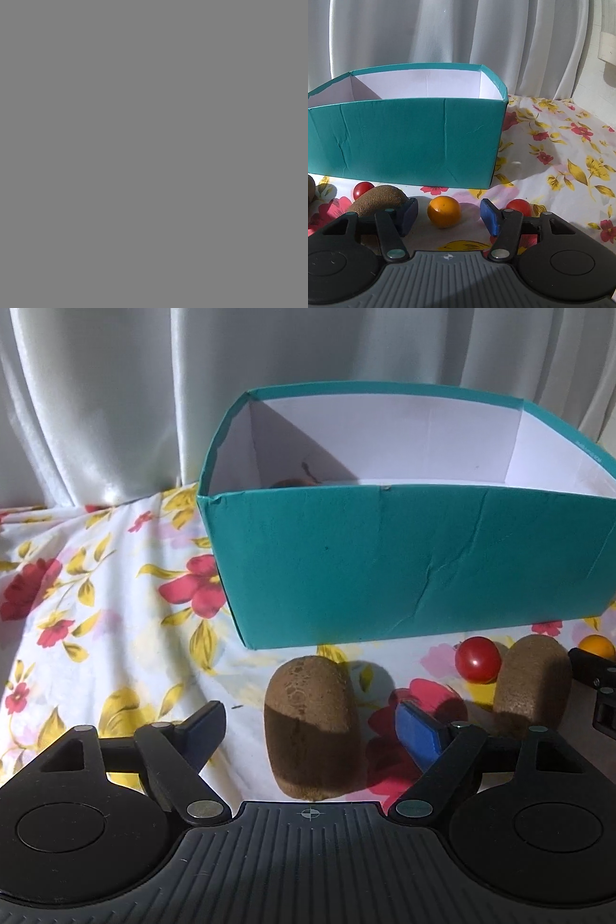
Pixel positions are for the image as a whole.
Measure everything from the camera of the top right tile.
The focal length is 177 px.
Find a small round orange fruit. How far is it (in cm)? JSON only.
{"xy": [444, 211], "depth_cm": 13.8}
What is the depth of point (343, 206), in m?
0.181
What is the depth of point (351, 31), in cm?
27.7
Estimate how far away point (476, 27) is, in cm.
33.2
